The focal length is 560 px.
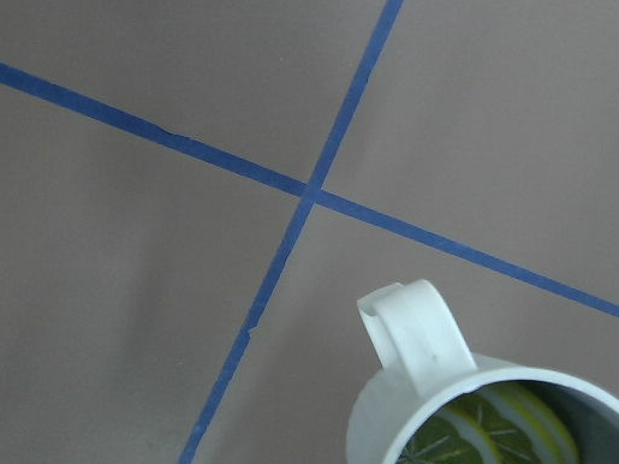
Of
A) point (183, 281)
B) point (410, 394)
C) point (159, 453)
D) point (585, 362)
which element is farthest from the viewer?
point (585, 362)

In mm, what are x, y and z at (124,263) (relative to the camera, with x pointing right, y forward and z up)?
(-111, 342, -19)

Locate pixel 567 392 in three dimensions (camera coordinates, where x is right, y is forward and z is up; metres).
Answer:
(0.093, 0.201, -0.058)

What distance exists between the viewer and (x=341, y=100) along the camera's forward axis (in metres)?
0.343

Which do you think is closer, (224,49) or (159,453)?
(224,49)

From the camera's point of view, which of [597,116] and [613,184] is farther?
[613,184]

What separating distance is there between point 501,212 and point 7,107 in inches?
12.69

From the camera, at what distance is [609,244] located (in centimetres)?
44.7

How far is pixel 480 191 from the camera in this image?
0.394m

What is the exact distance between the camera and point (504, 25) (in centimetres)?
35.5

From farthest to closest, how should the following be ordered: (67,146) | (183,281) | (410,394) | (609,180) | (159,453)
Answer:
(609,180) > (159,453) > (183,281) > (67,146) > (410,394)

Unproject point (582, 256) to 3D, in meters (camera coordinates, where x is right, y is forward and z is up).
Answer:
(0.219, 0.443, -0.020)

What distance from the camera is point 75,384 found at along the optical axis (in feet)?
1.181

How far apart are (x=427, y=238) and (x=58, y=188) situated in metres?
0.239

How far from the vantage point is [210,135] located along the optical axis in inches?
12.94

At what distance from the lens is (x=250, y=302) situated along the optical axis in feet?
1.228

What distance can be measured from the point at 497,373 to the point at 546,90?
0.279 meters

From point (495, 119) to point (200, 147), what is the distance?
0.655 ft

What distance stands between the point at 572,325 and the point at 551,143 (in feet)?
0.542

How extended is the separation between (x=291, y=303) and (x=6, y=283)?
0.172m

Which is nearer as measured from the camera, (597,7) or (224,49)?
(224,49)

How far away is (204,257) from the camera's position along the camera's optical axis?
0.355 m

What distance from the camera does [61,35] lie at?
29.0cm
